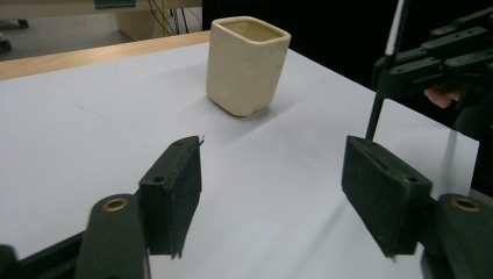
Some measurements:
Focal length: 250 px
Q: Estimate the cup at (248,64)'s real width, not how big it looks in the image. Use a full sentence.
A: From the image, the width of the cup at (248,64) is estimated at 9.7 cm.
